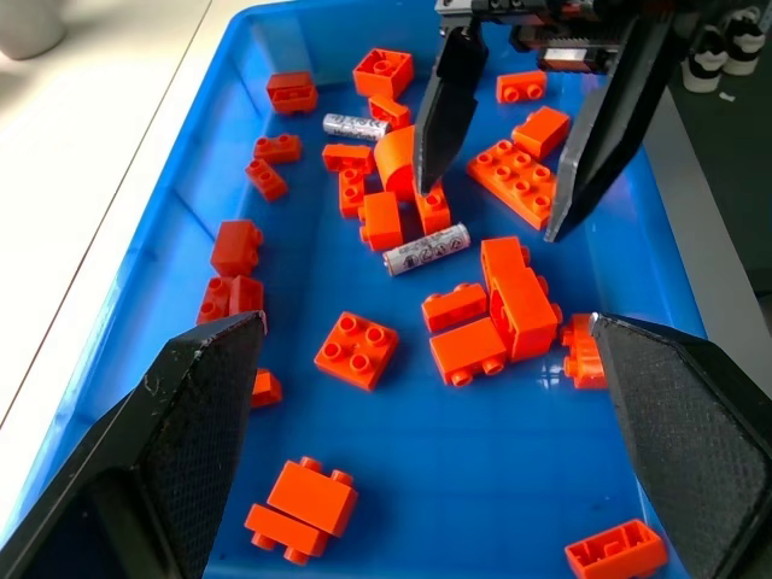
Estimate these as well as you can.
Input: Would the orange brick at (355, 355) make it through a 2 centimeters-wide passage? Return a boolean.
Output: False
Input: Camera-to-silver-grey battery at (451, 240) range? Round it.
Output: 24 centimeters
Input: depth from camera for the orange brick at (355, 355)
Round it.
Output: 22 centimeters
